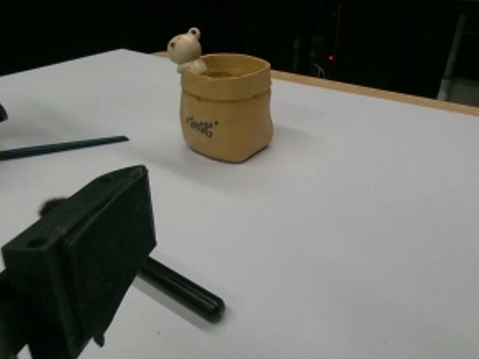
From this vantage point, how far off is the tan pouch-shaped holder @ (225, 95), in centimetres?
27.8
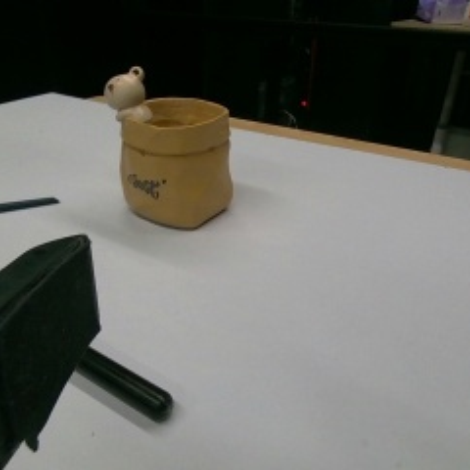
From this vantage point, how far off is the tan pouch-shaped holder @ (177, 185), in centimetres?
28.9
